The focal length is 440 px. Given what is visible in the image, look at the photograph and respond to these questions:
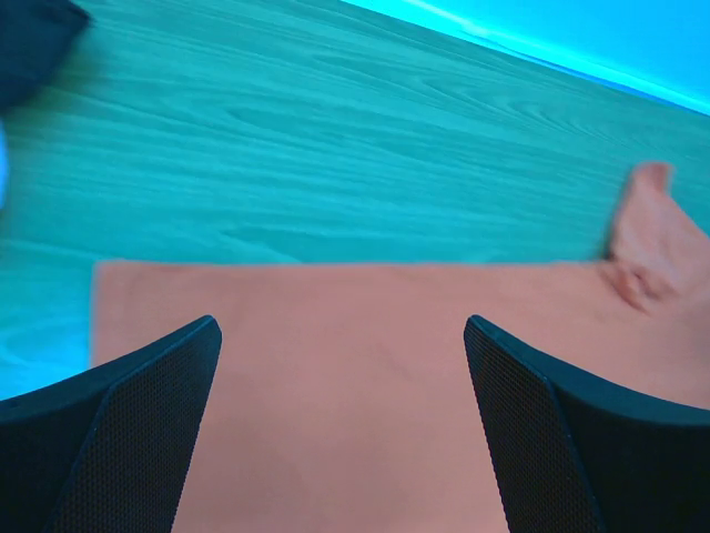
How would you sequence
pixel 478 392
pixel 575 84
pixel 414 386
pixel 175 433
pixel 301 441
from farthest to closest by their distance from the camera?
pixel 575 84
pixel 414 386
pixel 301 441
pixel 478 392
pixel 175 433

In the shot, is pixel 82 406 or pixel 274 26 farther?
pixel 274 26

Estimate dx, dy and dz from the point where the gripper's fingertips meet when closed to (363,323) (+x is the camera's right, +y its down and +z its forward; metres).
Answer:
(0.010, 0.016, 0.144)

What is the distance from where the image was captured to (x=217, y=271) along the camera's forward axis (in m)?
0.27

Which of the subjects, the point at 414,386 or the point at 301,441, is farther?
the point at 414,386

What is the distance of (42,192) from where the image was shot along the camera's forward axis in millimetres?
251

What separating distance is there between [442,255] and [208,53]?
229 mm

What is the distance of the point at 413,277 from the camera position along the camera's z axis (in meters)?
0.32

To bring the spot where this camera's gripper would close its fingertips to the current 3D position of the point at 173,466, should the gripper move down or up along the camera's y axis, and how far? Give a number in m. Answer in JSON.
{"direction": "down", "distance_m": 0.032}

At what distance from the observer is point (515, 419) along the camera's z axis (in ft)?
0.34

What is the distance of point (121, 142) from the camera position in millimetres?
275

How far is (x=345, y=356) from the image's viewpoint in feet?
0.92

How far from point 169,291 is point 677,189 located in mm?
508

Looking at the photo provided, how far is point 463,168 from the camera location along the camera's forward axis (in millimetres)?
366

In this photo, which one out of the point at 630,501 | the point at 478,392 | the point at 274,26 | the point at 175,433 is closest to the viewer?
the point at 630,501

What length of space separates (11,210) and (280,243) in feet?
0.50

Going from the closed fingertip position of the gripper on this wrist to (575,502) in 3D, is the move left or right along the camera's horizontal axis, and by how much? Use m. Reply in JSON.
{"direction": "right", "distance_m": 0.044}

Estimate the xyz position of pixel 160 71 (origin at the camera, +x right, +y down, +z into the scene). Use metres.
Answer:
(-0.138, -0.139, 0.300)

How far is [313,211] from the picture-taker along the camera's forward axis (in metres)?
0.31

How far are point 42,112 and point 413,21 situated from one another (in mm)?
314

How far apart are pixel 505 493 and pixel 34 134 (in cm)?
30.9

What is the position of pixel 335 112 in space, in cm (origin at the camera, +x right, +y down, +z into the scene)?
(-1.8, -12.4, 33.9)

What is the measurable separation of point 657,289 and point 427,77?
289 mm

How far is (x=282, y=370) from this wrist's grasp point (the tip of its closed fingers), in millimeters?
130

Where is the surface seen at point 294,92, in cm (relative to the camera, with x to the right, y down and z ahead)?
(-4.9, -13.7, 33.2)

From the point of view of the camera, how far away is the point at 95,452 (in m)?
0.08

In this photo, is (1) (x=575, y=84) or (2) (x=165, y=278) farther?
(1) (x=575, y=84)
